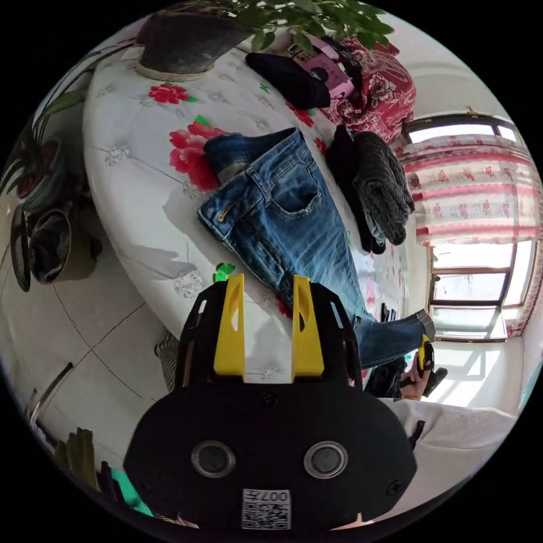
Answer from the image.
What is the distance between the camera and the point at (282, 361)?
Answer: 24cm
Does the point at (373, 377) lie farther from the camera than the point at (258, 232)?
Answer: Yes
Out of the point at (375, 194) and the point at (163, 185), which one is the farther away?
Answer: The point at (375, 194)
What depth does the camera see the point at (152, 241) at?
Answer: 14cm
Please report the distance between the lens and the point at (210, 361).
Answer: 6cm
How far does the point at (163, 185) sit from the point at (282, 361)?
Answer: 30cm
